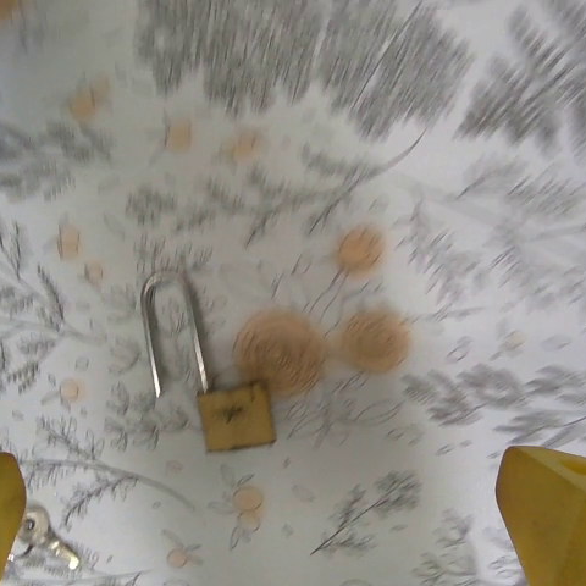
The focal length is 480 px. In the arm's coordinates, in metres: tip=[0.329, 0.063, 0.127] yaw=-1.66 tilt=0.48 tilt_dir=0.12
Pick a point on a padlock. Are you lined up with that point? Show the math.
Padlock: pixel (236, 414)
Spot straight below the gripper: (286, 383)
Offset right in the picture ≈ -0.020 m
Offset up in the picture ≈ -0.011 m
Picture right, in the arm's axes = (cos(yaw), sin(yaw)) = (cos(-1.66), sin(-1.66)) = (-0.089, -0.996)
Picture up, in the arm's axes = (-sin(yaw), cos(yaw)) = (0.996, -0.089)
Move = offset right × picture right + offset up × picture up = -0.020 × (-0.089, -0.996) + (-0.011) × (0.996, -0.089) = (-0.009, 0.021) m
New position = tip + move = (0.329, 0.063) + (-0.009, 0.021) = (0.320, 0.084) m
Distance to move = √((-0.009)² + 0.021²) = 0.023 m
Lined up (within 0.02 m)? 0.023 ≥ 0.02, so no
